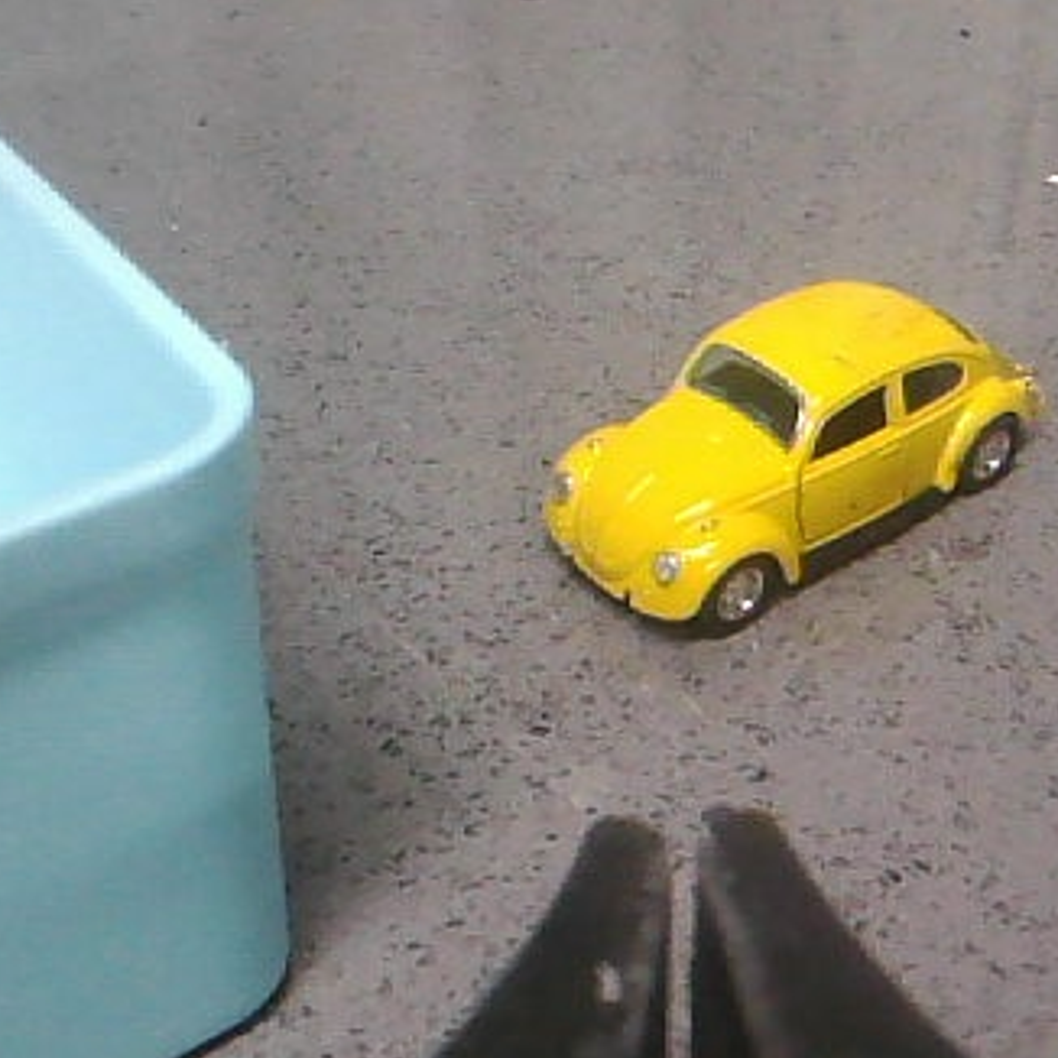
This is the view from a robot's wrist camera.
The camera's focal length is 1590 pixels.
> What's the minimum gripper opening that fits around the yellow beetle?
approx. 46 mm
> Work out how far the yellow beetle is from the camera's viewpoint.
approx. 297 mm
> How long do you think the yellow beetle is?
approx. 92 mm
